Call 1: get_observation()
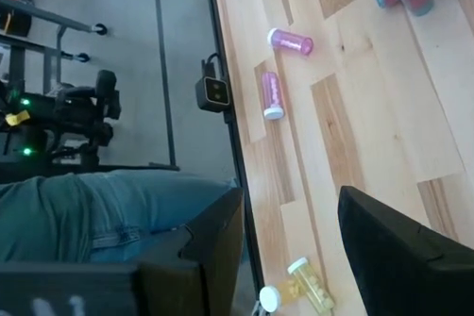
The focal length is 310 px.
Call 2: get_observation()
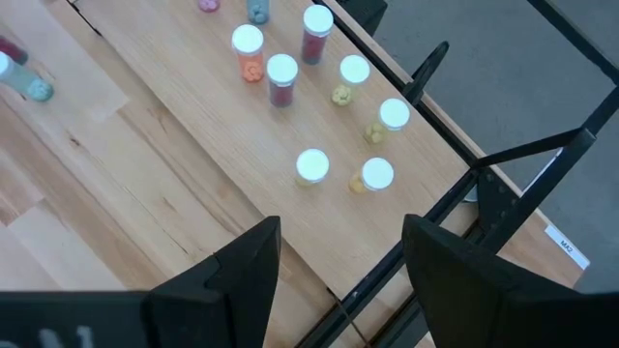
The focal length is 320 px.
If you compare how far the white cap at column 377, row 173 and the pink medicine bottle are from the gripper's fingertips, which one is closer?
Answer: The white cap.
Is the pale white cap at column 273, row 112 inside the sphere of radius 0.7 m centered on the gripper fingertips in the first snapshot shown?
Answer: Yes.
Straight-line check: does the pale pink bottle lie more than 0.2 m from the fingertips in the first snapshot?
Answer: Yes.
